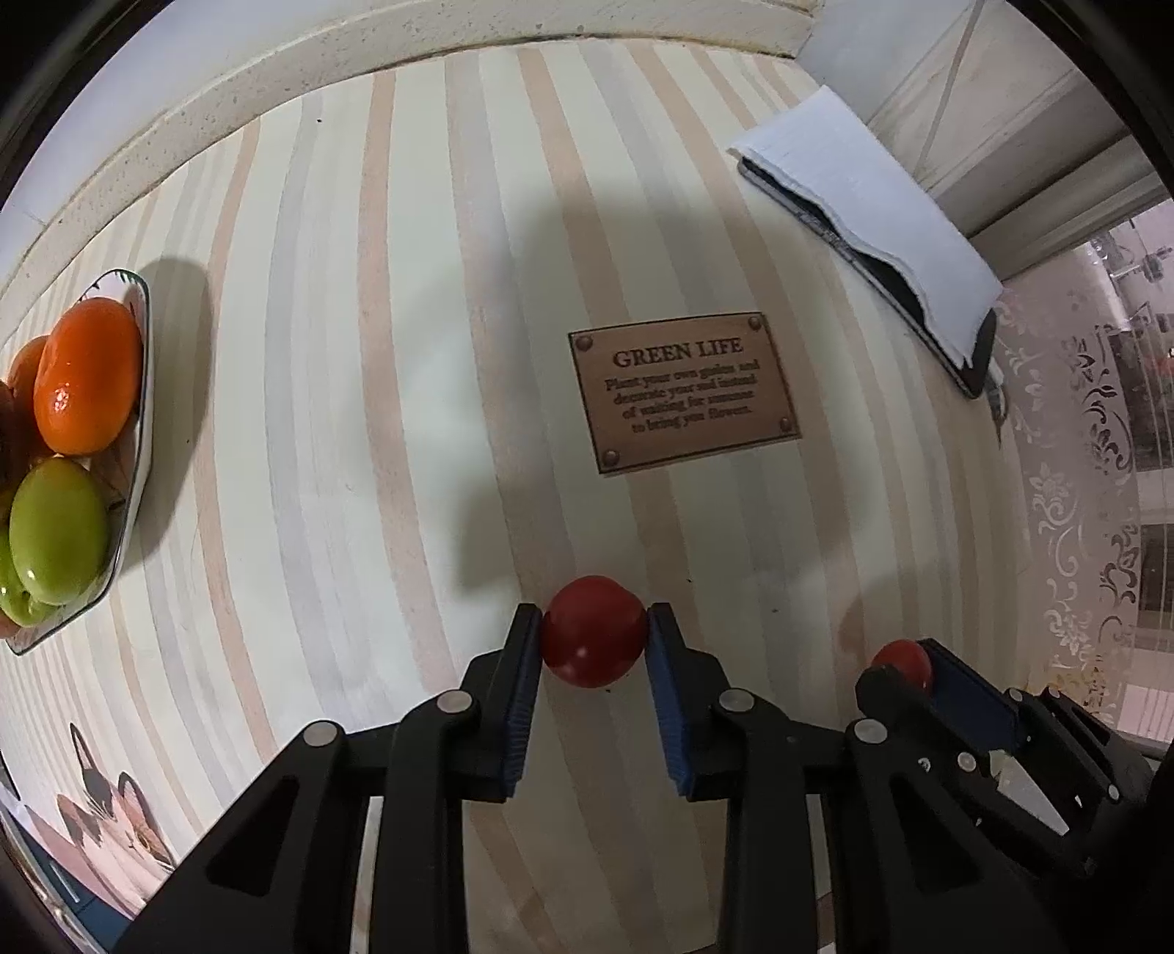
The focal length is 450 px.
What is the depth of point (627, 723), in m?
0.129
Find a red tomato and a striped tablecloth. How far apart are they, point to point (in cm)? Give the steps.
Red tomato: at (593, 632), depth ≈ 10.8 cm
Striped tablecloth: at (367, 441), depth ≈ 12.7 cm
Difference across the image ≈ 8.6 cm
Depth difference = 12.7 - 10.8 = 1.9 cm
Distance = √(difference across the image² + depth difference²) = √(8.6² + 1.9²) = 8.8 cm
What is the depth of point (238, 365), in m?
0.124
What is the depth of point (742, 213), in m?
0.142
